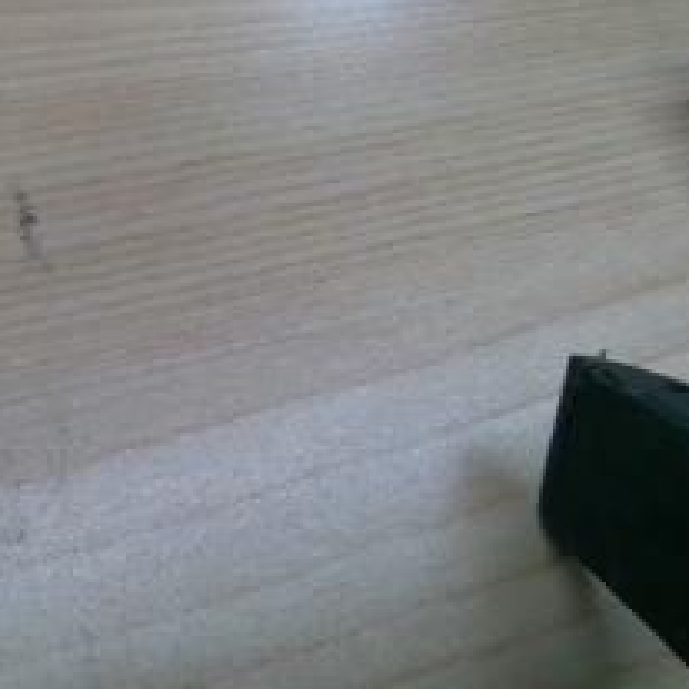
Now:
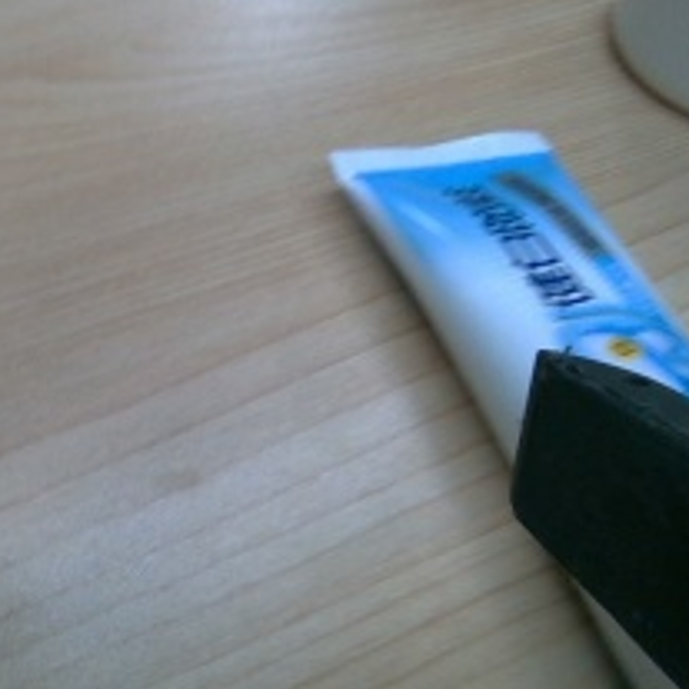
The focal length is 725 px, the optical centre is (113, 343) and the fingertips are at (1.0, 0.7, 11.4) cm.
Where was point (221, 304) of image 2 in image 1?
[540, 238]
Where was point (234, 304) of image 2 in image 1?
[560, 240]
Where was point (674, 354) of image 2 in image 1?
out of view
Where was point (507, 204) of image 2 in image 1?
out of view
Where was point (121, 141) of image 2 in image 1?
[379, 8]
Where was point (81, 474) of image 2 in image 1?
[348, 459]
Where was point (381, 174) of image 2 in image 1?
out of view
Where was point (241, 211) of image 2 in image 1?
[556, 115]
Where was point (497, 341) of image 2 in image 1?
out of view
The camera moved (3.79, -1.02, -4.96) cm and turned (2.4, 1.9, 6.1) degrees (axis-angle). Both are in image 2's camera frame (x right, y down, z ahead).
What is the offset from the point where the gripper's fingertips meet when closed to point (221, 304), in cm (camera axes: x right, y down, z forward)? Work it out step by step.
Match in image 1: (540, 238)
Lens distortion: small
With the camera's turn undone = (540, 238) rotated by (-2.4, -1.9, -6.1) degrees = (494, 228)
Parallax in x = 494 - 221 = 273 px
Pixels from centre = 494 - 113 = 381 px
Depth = (focal length * move right - pixels from centre * move ahead) / parallax = (725 * 3.79 - 381 * (-4.96)) / 273 = (2747.75 - (-1889.76)) / 273 = 4637.51 / 273 = 17.0 cm
Right of the camera = (x - centre x) * depth / focal length = (221 - 113) * 17.0 / 725 = 2.5 cm
Down from the camera = (y - centre y) * depth / focal length = (304 - 343) * 17.0 / 725 = -0.9 cm
From the fingertips = (right, down, depth) - fingertips = (2.5, -0.9, 17.0) - (1.0, 0.7, 11.4) = (1.5, -1.6, 5.6) cm
Between the fingers? no
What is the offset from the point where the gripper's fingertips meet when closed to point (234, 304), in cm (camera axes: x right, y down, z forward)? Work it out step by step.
Match in image 1: (560, 240)
Lens distortion: small
With the camera's turn undone = (560, 240) rotated by (-2.4, -1.9, -6.1) degrees = (513, 228)
Parallax in x = 513 - 234 = 279 px
Pixels from centre = 513 - 113 = 400 px
Depth = (focal length * move right - pixels from centre * move ahead) / parallax = (725 * 3.79 - 400 * (-4.96)) / 279 = (2747.75 - (-1984)) / 279 = 4731.75 / 279 = 17.0 cm
Right of the camera = (x - centre x) * depth / focal length = (234 - 113) * 17.0 / 725 = 2.8 cm
Down from the camera = (y - centre y) * depth / focal length = (304 - 343) * 17.0 / 725 = -0.9 cm
From the fingertips = (right, down, depth) - fingertips = (2.8, -0.9, 17.0) - (1.0, 0.7, 11.4) = (1.8, -1.6, 5.6) cm
Between the fingers? no
